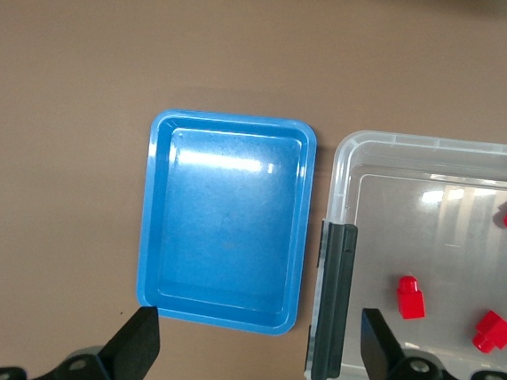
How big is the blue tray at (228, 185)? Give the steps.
Real size ≈ 33.0 cm
Edge pixels: (213, 324), (236, 116)
Size in pixels = √((236 − 213)² + (324 − 116)²) = 209 px
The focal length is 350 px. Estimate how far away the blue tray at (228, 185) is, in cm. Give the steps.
Depth = focal length × real size / size in pixels = 350 × 33.0 / 209 = 55.3 cm
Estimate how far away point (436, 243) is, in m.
0.523
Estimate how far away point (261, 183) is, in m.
0.554
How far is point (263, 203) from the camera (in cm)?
55.5
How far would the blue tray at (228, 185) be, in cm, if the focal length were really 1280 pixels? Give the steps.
Depth = focal length × real size / size in pixels = 1280 × 33.0 / 209 = 202.1 cm
